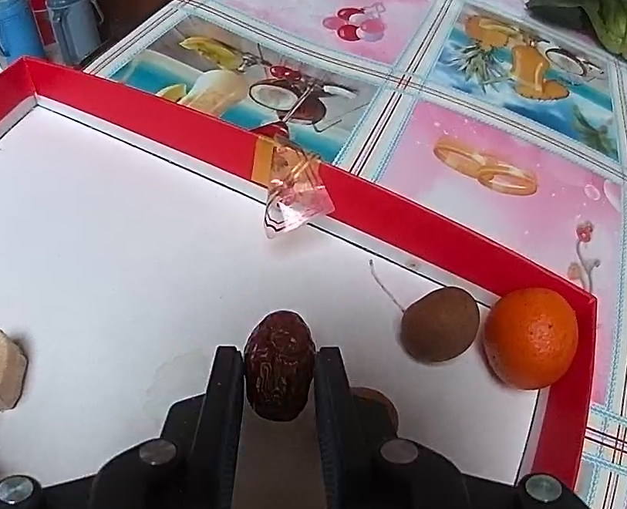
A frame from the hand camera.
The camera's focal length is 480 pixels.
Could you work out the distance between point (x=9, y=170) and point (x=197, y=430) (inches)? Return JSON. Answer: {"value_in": 6.2}
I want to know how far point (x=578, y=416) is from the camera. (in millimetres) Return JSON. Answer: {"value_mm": 126}
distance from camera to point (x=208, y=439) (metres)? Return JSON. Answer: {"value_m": 0.083}
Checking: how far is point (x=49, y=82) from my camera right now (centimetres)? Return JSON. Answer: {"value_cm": 18.2}
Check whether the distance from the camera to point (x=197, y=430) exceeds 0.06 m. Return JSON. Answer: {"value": true}
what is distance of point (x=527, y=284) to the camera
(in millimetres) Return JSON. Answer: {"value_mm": 152}
